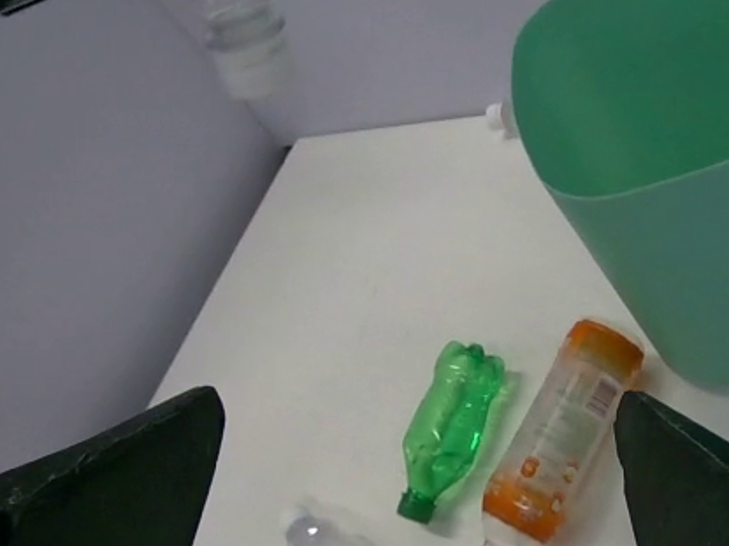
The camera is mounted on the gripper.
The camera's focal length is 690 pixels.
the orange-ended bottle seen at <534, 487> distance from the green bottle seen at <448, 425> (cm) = 11.2
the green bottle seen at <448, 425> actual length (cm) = 15.7
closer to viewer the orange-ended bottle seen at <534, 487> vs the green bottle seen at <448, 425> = orange-ended bottle
